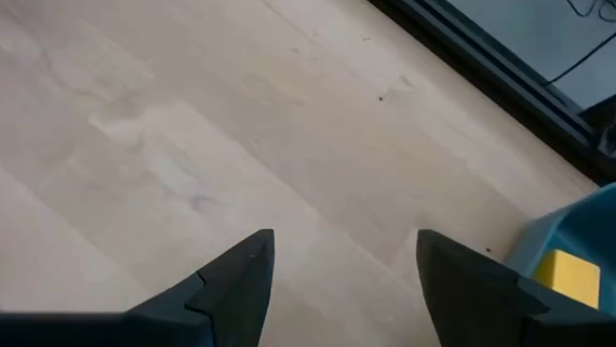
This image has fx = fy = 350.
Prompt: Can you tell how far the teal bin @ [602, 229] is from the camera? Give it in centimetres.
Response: 22

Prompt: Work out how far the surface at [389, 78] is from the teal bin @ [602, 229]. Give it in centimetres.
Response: 17

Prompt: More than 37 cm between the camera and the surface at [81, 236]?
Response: No

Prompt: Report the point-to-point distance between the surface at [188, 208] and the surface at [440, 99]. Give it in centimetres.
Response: 19

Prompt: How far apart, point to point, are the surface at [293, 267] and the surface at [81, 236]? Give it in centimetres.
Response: 11

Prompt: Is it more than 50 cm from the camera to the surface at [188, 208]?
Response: No

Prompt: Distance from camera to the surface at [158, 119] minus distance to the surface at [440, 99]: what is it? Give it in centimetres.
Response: -4

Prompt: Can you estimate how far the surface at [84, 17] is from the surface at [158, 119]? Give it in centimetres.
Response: 8

